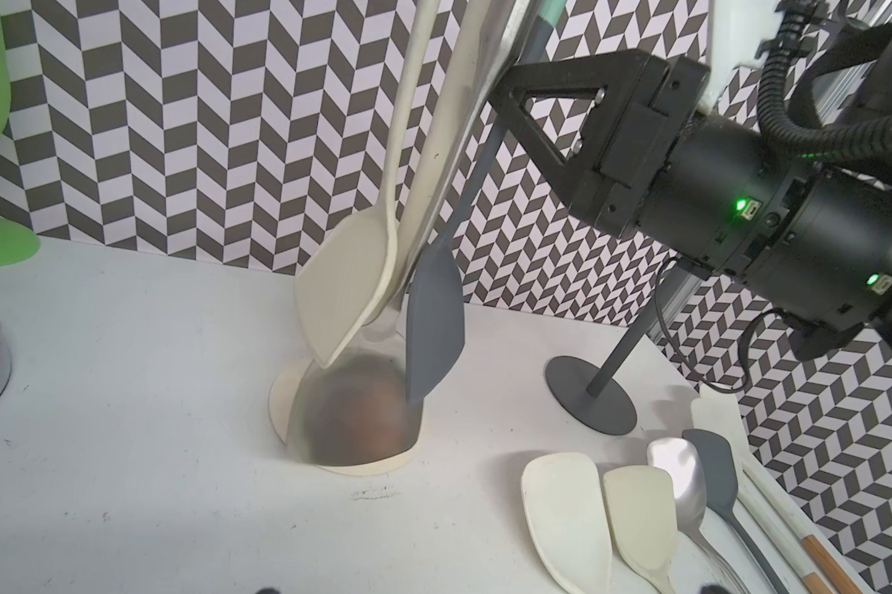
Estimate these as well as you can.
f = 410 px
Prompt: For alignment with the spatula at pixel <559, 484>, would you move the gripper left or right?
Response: right

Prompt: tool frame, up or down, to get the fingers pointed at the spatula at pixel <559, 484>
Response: down

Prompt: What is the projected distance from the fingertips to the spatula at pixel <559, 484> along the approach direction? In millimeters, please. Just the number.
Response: 222

